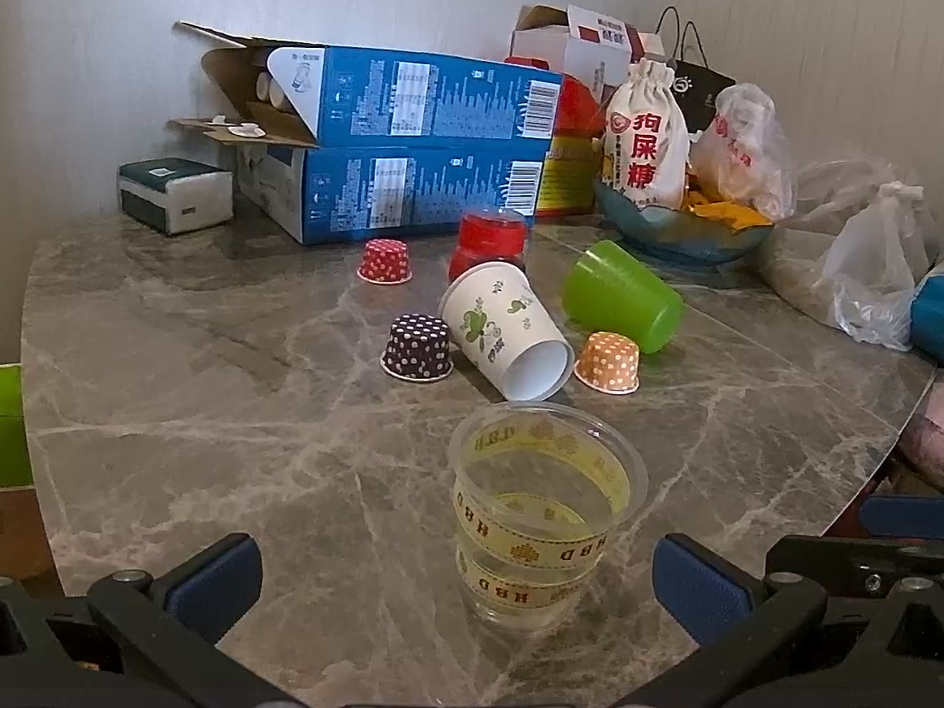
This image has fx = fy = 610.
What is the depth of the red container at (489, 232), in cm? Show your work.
Actual size ≈ 6.1 cm
Edge pixels: (457, 246), (526, 235)
Size in the image = √((526 − 457)² + (246 − 235)²) = 70 px
Depth = focal length × actual size / size in the image = 610 × 6.1 / 70 = 53.2 cm
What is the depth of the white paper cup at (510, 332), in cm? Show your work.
Actual size ≈ 5.7 cm
Edge pixels: (469, 358), (545, 310)
Size in the image = √((545 − 469)² + (358 − 310)²) = 90 px
Depth = focal length × actual size / size in the image = 610 × 5.7 / 90 = 38.6 cm
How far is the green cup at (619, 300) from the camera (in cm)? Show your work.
Actual size ≈ 9.7 cm
Edge pixels: (574, 266), (670, 338)
Size in the image = √((670 − 574)² + (338 − 266)²) = 120 px
Depth = focal length × actual size / size in the image = 610 × 9.7 / 120 = 49.3 cm
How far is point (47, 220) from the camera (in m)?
0.614
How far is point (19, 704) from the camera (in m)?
0.050
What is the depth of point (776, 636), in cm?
7.3
